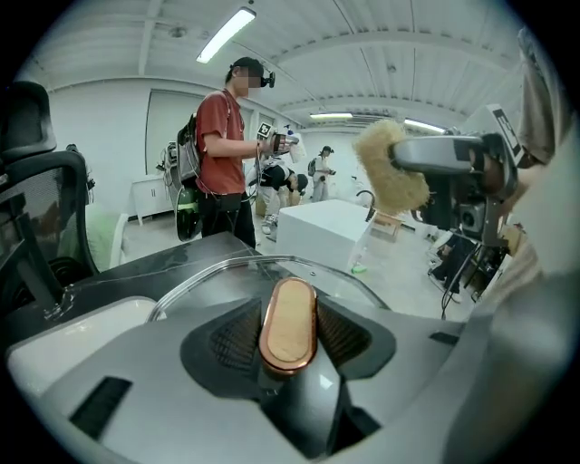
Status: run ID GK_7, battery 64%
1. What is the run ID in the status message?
The run ID is GK_7.
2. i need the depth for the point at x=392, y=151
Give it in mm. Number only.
91
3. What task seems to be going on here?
A gripper is holding a tan scrubber near a table, perhaps to clean something.
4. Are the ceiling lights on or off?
The ceiling lights are on.
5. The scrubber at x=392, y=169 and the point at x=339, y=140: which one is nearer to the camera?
scrubber at x=392, y=169
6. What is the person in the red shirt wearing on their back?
A backpack
